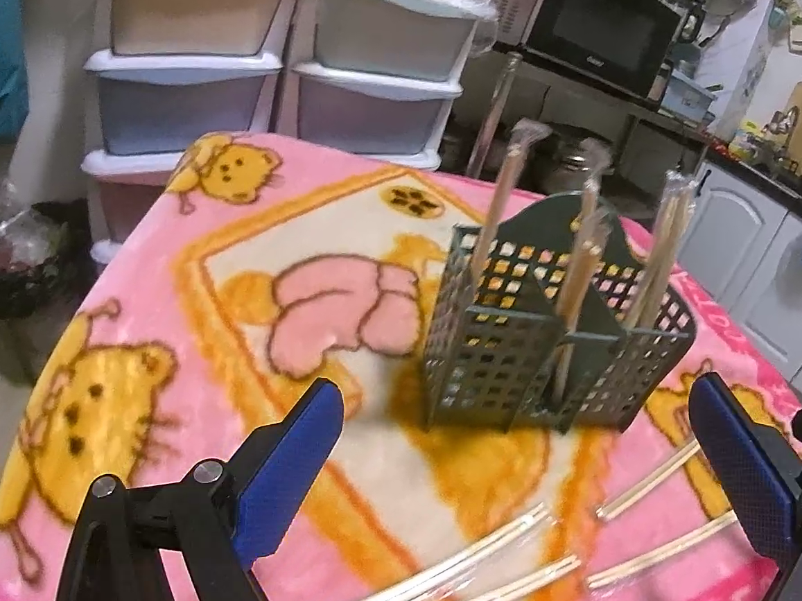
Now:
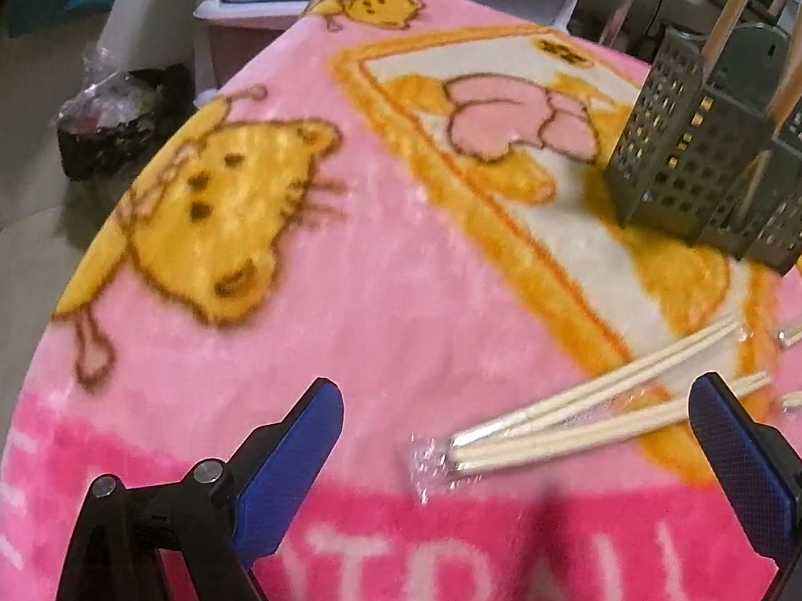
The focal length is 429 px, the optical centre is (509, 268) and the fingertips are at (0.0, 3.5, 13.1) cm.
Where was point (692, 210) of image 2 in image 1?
[497, 405]
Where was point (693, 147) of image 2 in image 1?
[477, 359]
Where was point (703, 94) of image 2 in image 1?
[472, 314]
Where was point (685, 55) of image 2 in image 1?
[459, 264]
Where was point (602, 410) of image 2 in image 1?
out of view
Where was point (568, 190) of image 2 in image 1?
[375, 399]
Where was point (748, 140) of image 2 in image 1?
[538, 340]
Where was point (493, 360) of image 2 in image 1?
[291, 580]
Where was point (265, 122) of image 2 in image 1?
[118, 346]
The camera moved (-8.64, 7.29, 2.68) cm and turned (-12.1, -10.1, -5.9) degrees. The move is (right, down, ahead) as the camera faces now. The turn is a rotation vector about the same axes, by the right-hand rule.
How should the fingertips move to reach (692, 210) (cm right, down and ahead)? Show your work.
Same point in image 1: (497, 405)
Lens distortion: too large to triangulate
Depth by eye ≈ 26.7 cm
Right of the camera ≈ 12.2 cm
Down from the camera ≈ -3.9 cm
Offset = (right, down, depth) - fingertips = (12.2, -3.9, 26.7) - (0.0, 3.5, 13.1) = (12.2, -7.4, 13.6) cm
Between the fingers? no
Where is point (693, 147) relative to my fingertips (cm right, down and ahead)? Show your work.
Same point in image 1: (477, 359)
Lens distortion: too large to triangulate
Depth by eye ≈ 23.2 cm
Right of the camera ≈ 11.0 cm
Down from the camera ≈ -7.2 cm
Offset = (right, down, depth) - fingertips = (11.0, -7.2, 23.2) - (0.0, 3.5, 13.1) = (11.0, -10.7, 10.1) cm
Between the fingers? no
